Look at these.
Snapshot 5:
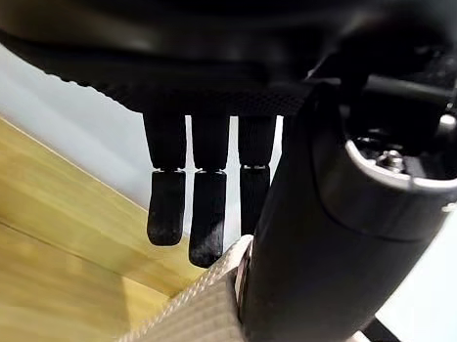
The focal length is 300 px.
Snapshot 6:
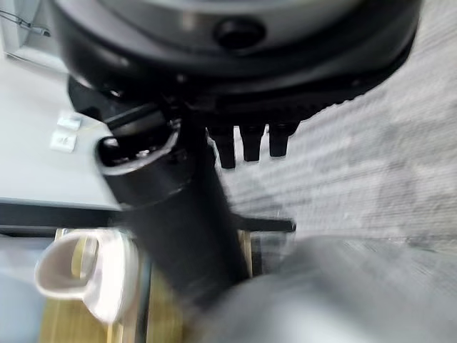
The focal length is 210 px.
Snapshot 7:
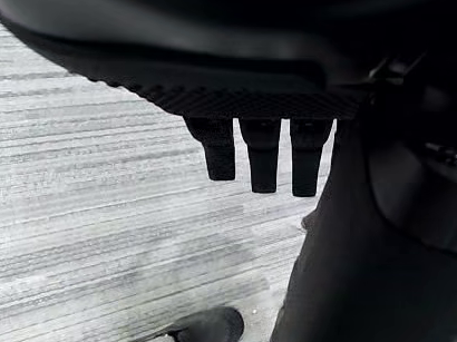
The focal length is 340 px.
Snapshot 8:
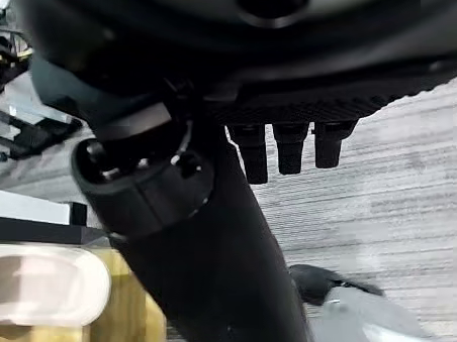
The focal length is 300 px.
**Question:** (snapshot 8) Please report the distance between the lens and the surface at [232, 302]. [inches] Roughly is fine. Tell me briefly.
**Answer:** Somewhere near 3 inches.

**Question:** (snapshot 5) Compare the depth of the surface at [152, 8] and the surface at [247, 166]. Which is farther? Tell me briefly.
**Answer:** That would be the surface at [247, 166].

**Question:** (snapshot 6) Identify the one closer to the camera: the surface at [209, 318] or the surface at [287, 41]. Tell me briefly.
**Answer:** The surface at [287, 41] is the nearer one.

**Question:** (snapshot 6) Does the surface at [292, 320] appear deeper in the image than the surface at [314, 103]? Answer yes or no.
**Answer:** Yes.

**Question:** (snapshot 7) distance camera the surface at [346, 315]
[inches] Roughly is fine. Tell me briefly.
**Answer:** The depth is 2 inches.

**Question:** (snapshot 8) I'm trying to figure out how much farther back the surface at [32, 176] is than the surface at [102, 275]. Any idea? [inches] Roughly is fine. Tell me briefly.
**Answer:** 18 inches.

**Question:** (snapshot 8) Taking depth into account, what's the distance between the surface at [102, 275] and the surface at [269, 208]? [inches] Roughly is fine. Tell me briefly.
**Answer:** Straight line: 14 inches.

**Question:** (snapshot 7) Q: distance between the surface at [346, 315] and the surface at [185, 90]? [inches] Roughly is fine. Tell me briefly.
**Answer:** I get 2 inches.

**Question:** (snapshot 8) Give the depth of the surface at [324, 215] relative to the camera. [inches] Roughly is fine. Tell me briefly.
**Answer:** Maybe 23 inches.

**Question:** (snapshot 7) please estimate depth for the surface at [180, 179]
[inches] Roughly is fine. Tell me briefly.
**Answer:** It's about 23 inches away.

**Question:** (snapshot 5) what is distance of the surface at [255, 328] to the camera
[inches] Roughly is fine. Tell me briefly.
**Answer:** Close to 3 inches.

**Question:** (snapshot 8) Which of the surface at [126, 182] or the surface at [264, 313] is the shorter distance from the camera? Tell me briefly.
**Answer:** The closer one is the surface at [126, 182].

